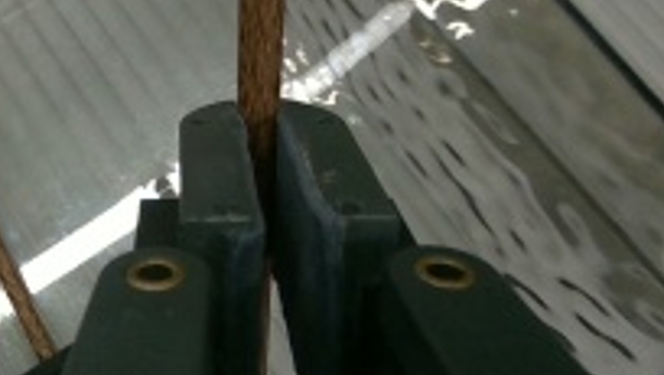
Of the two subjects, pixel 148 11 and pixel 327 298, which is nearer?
pixel 327 298

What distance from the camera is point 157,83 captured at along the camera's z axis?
0.245 metres

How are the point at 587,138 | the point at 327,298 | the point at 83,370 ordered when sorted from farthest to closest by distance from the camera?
the point at 587,138, the point at 327,298, the point at 83,370

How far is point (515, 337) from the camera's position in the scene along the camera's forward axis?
0.066 meters

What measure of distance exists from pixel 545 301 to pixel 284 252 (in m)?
0.168

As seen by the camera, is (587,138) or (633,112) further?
(587,138)

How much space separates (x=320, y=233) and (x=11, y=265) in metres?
0.176

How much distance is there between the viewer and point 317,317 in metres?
0.082

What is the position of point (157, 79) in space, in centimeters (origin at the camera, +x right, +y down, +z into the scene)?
(-6.2, -3.8, 24.5)

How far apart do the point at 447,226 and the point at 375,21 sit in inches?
2.99

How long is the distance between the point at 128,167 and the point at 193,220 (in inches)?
6.68

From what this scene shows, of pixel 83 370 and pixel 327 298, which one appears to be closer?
pixel 83 370

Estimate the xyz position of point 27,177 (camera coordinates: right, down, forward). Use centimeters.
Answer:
(-10.4, -0.3, 23.0)

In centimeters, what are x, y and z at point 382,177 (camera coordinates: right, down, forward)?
(1.6, -0.4, 25.0)

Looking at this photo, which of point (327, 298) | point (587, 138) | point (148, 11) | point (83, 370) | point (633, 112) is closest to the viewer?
point (83, 370)

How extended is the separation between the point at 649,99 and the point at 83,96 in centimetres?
17.3

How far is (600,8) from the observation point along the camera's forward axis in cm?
28.5

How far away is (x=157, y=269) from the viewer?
0.235 ft

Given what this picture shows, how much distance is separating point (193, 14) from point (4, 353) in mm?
134

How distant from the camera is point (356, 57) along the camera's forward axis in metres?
0.256

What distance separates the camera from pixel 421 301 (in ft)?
0.229

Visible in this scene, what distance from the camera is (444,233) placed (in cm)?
25.1

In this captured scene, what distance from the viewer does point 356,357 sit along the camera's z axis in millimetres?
80
